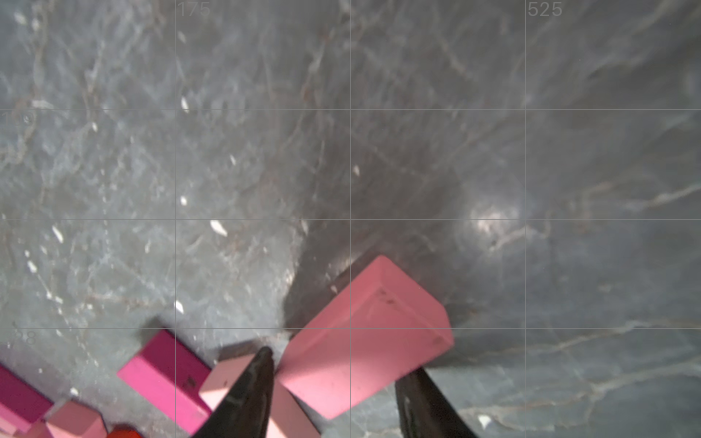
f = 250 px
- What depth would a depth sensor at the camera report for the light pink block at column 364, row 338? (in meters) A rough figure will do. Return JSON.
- {"estimate_m": 0.08}
